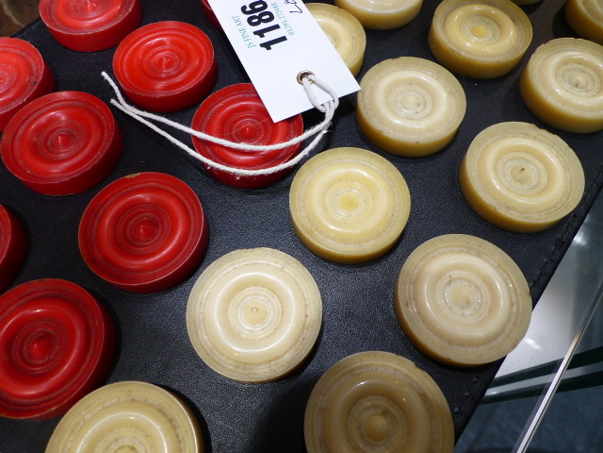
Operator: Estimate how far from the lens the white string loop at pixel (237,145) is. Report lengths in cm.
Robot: 19.1 cm
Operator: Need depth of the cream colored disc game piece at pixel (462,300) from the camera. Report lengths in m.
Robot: 0.186 m
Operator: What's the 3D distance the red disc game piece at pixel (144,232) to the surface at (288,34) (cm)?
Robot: 7.7 cm
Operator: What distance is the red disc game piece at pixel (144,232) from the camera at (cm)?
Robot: 19.2 cm
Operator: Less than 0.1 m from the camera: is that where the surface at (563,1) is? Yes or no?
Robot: no
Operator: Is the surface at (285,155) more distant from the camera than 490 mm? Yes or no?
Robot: no
